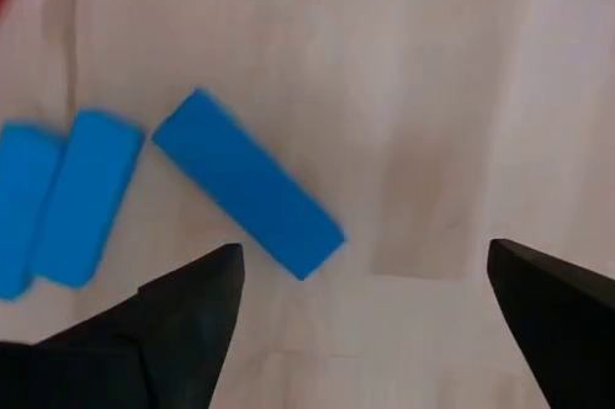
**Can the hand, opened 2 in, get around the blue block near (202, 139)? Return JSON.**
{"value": true}

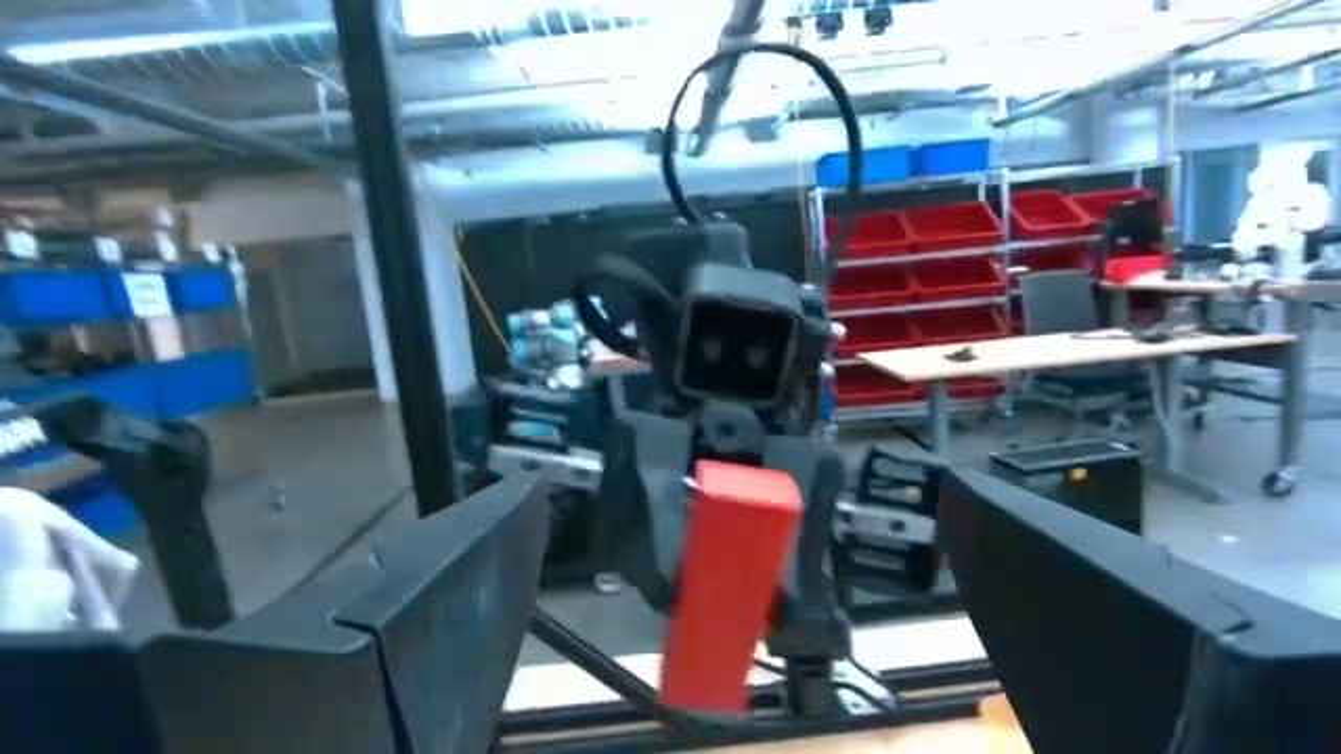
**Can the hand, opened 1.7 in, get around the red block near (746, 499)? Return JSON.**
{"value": true}

